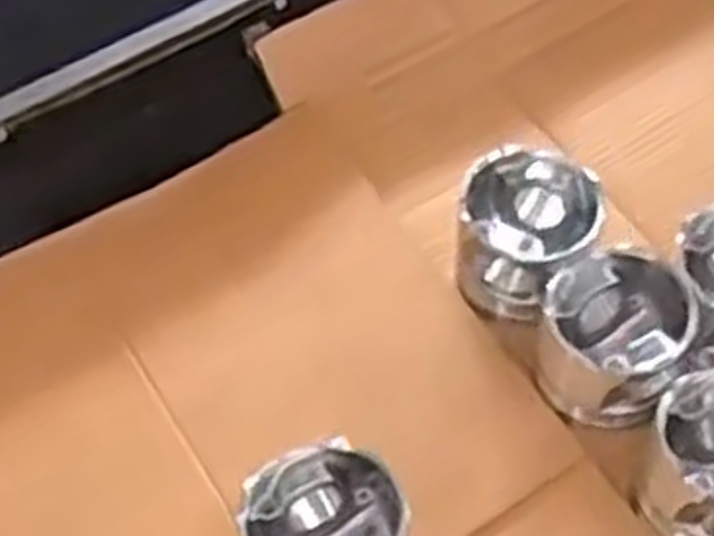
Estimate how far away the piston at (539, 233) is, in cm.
86.6
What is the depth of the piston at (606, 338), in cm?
82.2
